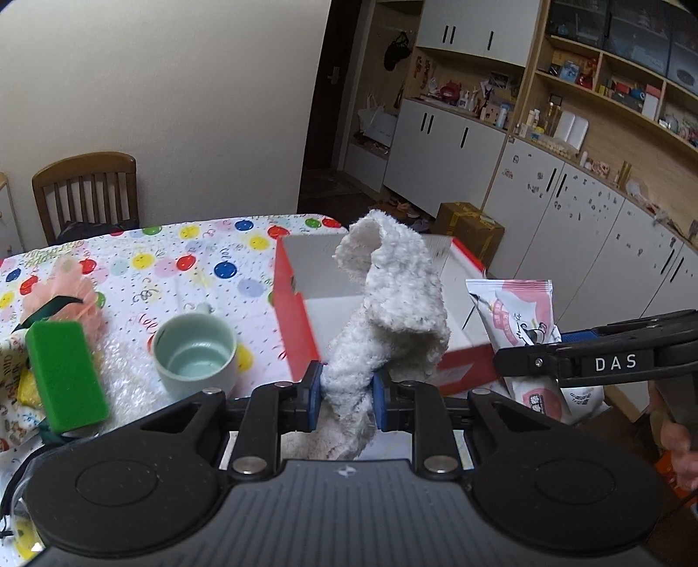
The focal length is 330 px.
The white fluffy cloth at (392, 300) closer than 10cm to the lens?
No

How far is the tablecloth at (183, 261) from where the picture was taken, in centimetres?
50

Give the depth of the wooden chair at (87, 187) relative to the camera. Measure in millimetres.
895

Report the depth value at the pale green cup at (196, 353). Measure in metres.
0.34

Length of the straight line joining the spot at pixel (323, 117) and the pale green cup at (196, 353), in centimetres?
308

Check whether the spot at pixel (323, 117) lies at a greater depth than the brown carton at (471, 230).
Yes

